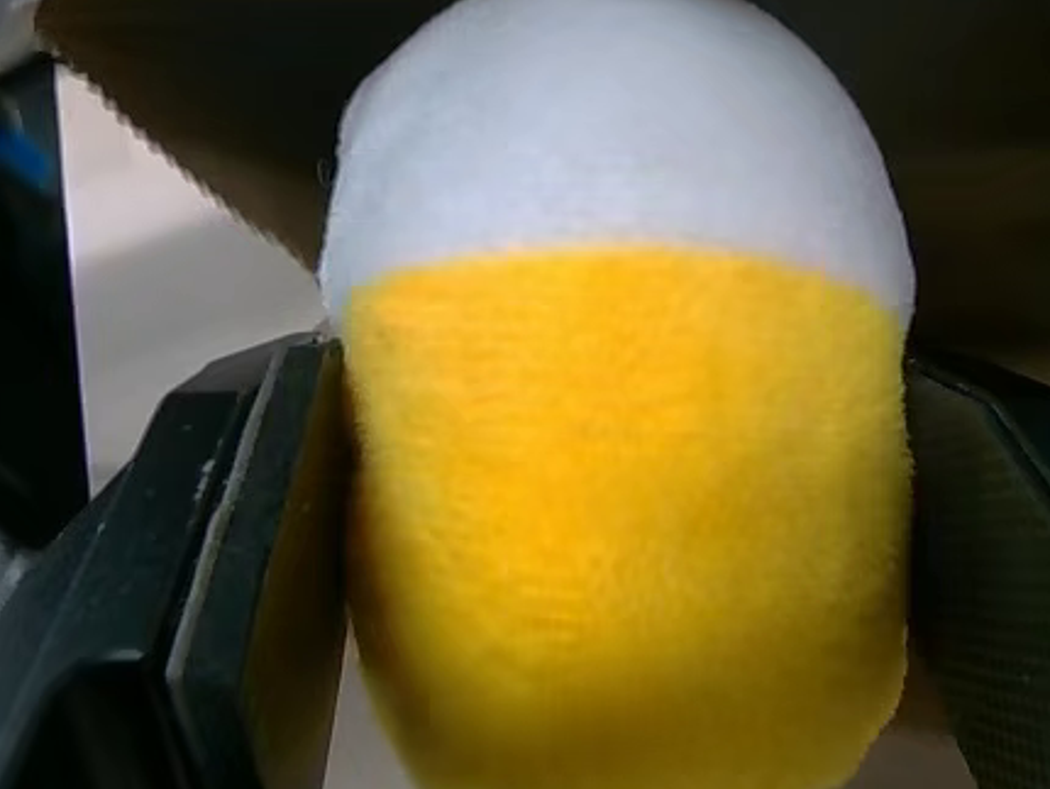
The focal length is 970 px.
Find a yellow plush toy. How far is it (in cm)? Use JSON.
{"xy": [619, 279], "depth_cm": 6.9}
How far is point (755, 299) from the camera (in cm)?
7.1
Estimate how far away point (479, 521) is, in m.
0.07
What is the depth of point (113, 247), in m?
0.30
